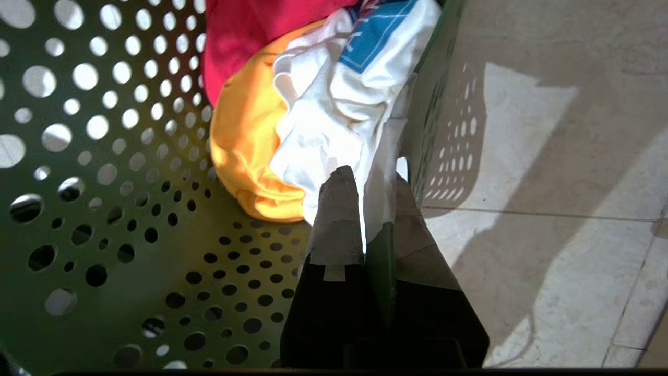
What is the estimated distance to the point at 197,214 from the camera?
34.4 cm

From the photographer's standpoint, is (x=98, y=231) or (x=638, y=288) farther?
(x=638, y=288)

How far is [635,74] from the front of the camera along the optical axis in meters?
0.331

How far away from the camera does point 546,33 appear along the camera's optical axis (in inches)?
13.15

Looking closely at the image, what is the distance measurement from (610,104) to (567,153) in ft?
0.203

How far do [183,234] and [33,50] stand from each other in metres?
0.180

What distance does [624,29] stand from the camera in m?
0.318

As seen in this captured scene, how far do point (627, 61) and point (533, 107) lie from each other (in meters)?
0.088

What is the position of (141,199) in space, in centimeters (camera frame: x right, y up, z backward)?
(-16.7, -0.9, -28.7)

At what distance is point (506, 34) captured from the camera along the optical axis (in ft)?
1.124

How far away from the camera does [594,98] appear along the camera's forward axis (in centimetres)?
34.7

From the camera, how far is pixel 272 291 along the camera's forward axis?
304 mm

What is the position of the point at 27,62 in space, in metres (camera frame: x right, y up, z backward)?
(-0.185, 0.075, -0.199)

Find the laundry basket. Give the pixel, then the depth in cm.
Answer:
[131, 235], 27.3 cm

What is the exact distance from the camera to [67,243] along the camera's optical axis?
222mm

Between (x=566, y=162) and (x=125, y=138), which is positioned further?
(x=566, y=162)

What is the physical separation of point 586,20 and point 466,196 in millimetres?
216
